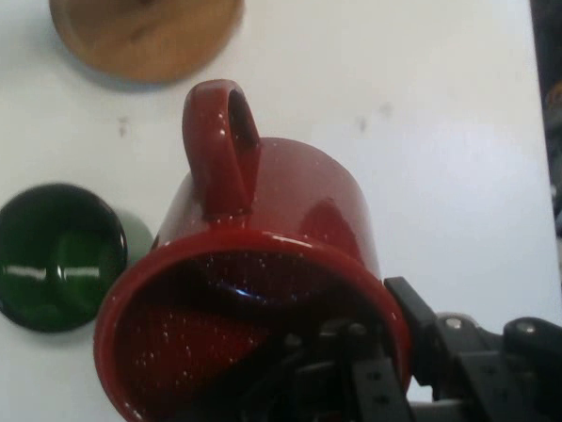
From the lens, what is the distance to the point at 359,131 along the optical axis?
0.41 metres

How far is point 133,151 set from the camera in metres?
0.42

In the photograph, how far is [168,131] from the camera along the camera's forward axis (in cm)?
41.8

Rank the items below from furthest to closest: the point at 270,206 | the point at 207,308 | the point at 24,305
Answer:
1. the point at 24,305
2. the point at 207,308
3. the point at 270,206

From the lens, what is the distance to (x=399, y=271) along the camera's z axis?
15.50 inches

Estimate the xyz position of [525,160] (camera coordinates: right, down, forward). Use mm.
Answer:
(169, -35, 396)

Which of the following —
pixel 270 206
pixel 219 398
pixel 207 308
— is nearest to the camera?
pixel 219 398

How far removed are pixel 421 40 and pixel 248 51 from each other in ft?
0.41

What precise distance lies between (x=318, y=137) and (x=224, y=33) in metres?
0.10

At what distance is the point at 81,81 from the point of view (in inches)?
16.84

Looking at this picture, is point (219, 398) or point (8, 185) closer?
point (219, 398)

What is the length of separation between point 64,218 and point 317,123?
0.611ft

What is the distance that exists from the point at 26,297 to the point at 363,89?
26.7 centimetres

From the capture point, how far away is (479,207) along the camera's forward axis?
39.5 cm

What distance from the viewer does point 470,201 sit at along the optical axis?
396 mm

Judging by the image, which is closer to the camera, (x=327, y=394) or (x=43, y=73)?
(x=327, y=394)

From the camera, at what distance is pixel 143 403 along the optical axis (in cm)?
17.0

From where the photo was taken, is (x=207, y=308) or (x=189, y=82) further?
(x=189, y=82)

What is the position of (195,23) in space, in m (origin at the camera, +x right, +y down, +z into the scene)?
(-0.062, -0.137, 0.418)

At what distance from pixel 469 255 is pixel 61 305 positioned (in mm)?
279

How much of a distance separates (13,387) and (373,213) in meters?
0.28

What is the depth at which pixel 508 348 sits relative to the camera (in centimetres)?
13.6

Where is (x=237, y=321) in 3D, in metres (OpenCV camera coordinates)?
(-0.016, 0.042, 0.215)
